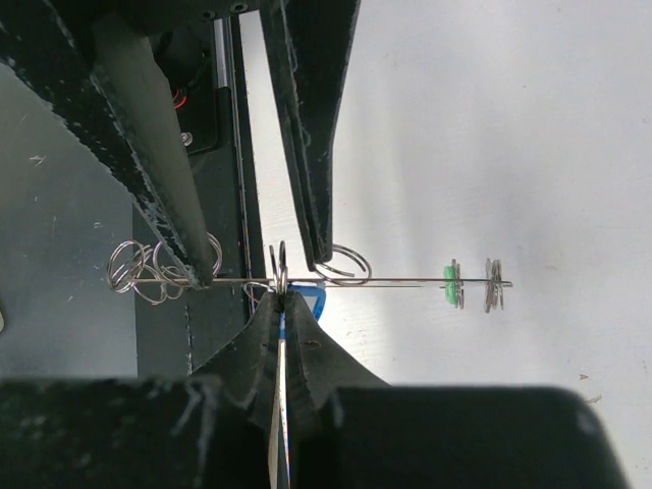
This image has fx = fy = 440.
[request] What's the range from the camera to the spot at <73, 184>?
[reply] 498 mm
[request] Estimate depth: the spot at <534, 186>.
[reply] 347 mm
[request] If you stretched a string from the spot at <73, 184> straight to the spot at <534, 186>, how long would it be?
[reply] 482 mm
